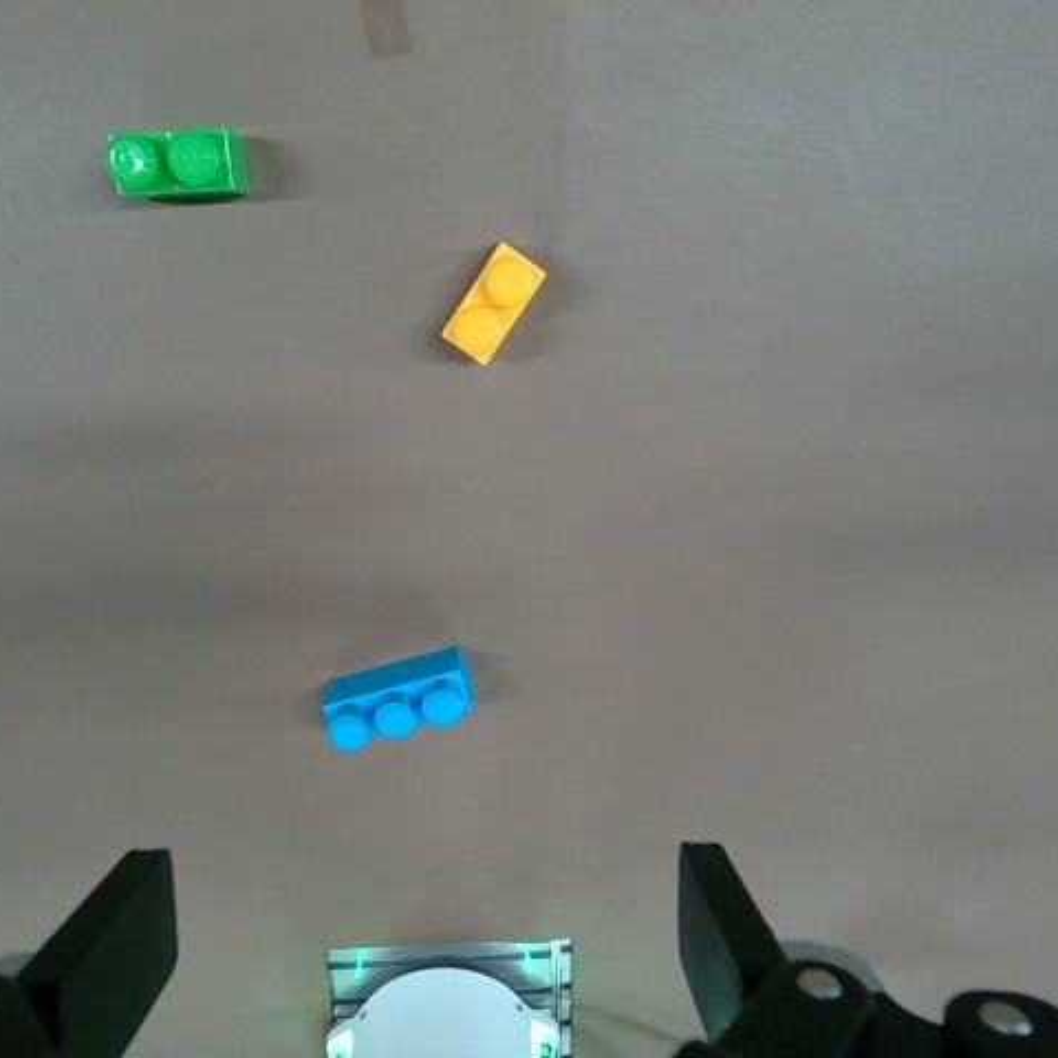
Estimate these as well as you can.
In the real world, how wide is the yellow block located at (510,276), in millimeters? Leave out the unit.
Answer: 31
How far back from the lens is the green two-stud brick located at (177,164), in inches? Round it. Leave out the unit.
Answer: 17
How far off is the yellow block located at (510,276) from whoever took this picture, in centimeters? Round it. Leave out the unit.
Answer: 47
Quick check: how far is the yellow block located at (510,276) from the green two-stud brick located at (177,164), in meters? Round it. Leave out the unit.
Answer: 0.18
